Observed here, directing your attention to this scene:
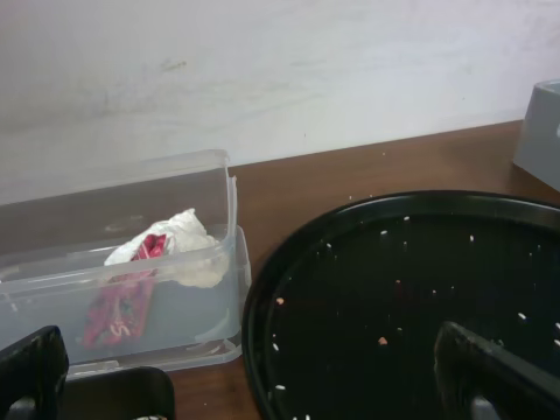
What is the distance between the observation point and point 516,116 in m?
0.670

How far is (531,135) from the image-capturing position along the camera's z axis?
0.502 metres

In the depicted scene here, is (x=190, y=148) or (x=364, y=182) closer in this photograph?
(x=364, y=182)

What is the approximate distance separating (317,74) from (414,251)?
32.5 cm

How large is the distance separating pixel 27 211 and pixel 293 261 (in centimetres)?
30.8

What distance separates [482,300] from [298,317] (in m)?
0.154

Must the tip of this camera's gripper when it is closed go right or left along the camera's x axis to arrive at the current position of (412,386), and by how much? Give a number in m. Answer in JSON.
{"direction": "right", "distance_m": 0.097}

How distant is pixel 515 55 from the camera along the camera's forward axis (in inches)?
24.41

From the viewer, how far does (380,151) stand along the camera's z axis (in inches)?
24.43

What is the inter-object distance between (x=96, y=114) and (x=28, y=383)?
1.841ft

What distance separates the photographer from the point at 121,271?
0.239m

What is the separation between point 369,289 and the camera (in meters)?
0.348

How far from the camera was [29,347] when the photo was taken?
7.7 cm

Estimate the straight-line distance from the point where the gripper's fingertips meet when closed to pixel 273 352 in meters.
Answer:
0.216

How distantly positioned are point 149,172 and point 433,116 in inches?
18.75

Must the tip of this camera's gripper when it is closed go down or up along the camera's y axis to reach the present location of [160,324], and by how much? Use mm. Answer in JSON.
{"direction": "down", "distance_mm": 51}

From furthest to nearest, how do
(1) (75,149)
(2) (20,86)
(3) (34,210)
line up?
(1) (75,149)
(2) (20,86)
(3) (34,210)

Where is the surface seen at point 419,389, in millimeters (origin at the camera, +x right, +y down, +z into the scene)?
(94, 121, 261)

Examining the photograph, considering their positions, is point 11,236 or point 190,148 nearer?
point 11,236

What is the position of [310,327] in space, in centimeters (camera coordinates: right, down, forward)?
(2.5, 9.7, 31.6)

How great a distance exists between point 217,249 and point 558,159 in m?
0.432

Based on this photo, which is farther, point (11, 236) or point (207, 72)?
point (207, 72)

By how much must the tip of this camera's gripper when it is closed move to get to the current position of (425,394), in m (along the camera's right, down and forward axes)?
(0.104, 0.089, 0.162)

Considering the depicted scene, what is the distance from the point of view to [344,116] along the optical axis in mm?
622

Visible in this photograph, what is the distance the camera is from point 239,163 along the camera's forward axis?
2.071ft

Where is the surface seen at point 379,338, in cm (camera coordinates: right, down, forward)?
(7.7, 10.0, 30.0)

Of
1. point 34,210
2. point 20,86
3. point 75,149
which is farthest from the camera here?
point 75,149
